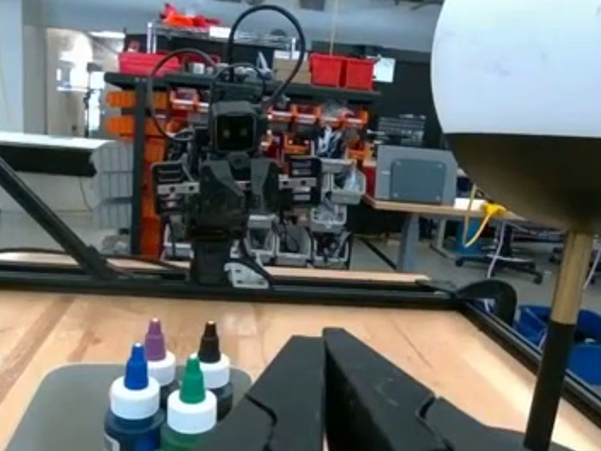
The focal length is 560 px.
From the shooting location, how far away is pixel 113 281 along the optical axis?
2.381ft

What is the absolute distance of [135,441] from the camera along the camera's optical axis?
0.296 meters

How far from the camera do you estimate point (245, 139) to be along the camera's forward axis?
1.970ft

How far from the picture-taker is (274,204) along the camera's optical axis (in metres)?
0.595

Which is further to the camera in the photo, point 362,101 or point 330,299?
point 362,101

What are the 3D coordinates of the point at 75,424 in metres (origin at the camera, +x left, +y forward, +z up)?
(0.150, 0.353, -0.133)

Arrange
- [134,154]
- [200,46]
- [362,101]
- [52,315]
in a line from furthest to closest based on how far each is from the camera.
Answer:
[200,46] > [134,154] > [362,101] > [52,315]

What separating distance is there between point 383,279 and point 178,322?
0.354 metres

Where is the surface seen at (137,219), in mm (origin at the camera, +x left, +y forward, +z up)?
(786, 2610, 27)

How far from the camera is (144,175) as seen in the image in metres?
2.563

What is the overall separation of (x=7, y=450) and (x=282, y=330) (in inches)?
16.11

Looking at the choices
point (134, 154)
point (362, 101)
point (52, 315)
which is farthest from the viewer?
point (134, 154)

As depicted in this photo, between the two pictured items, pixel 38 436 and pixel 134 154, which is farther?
pixel 134 154

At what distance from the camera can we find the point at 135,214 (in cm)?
261.1

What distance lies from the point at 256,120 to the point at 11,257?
0.455 meters

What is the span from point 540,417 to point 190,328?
40.3 centimetres

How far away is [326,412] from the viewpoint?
0.088 metres

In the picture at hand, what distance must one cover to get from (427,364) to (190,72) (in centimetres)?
211.7

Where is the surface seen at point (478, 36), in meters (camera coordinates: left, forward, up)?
(-0.091, 0.295, 0.097)

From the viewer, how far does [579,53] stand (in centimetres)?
25.9

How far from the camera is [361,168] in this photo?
7.856ft

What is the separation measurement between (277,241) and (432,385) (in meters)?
1.868

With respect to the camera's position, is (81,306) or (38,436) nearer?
(38,436)
